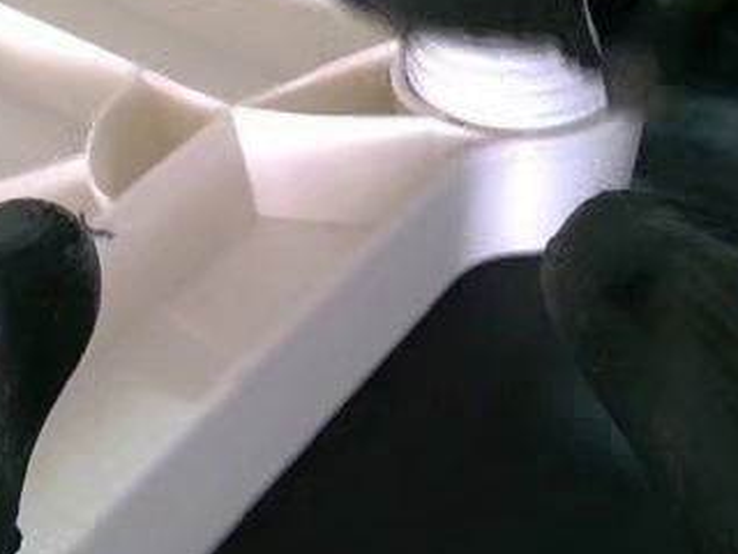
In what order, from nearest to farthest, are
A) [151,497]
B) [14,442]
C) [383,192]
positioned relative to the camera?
[14,442] → [151,497] → [383,192]

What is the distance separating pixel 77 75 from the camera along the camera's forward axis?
246 millimetres

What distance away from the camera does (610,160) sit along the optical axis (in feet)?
0.710

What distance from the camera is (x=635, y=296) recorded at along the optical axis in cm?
8.6

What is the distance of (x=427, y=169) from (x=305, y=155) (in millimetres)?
28

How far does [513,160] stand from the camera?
0.206 meters

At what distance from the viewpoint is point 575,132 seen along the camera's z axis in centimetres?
20.4

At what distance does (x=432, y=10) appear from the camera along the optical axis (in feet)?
0.558

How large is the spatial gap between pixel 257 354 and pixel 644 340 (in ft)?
0.331

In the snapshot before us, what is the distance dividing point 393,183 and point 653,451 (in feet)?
0.450

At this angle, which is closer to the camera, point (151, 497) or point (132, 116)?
point (151, 497)

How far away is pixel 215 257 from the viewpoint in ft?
0.731

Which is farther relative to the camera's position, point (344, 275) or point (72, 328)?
point (344, 275)

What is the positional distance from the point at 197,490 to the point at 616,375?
4.23 inches

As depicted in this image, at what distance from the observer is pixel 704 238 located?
8.0 cm

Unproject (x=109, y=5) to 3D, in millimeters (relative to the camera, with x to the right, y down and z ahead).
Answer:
(-89, -93, 307)

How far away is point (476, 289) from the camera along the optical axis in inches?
8.70

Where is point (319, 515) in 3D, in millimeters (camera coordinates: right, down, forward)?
(-10, 47, 189)

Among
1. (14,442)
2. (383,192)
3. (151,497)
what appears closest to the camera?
(14,442)

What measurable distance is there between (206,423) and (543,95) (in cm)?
9.5

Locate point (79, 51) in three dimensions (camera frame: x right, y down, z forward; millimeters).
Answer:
(-78, -60, 240)

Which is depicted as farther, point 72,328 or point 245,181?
point 245,181

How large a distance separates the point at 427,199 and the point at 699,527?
12.4 centimetres
